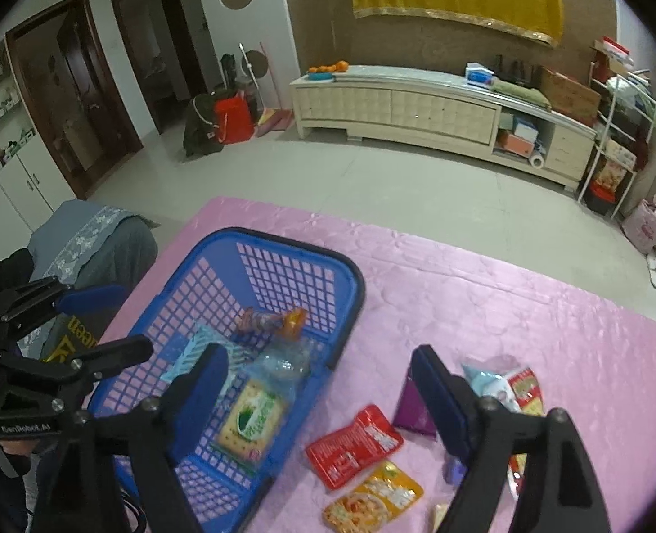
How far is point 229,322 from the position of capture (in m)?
0.323

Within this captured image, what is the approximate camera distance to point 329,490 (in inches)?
8.14

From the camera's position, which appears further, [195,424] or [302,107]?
[302,107]

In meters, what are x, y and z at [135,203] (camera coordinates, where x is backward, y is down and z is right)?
(-1.440, -0.417, -1.243)

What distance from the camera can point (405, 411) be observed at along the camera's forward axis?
0.812 ft

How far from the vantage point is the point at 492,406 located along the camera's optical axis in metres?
0.065

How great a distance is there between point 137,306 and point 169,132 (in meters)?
2.650

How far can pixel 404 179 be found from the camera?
120.6cm

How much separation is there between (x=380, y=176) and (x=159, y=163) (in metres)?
1.700

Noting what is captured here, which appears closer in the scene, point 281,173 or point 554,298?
point 554,298

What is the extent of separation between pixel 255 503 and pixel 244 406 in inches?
5.87

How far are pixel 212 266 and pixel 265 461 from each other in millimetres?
207

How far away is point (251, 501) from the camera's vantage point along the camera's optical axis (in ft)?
0.385

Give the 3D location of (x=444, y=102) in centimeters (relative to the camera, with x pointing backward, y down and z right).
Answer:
(-108.6, -80.1, 57.3)

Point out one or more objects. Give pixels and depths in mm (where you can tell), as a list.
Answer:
- orange packet [273, 321]
- green cracker packet [255, 417]: 250 mm
- clear bun packet [284, 363]
- blue plastic basket [281, 243]: 245 mm

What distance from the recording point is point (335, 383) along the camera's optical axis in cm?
28.2

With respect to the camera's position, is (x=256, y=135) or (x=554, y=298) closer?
(x=554, y=298)

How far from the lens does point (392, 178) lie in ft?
4.010
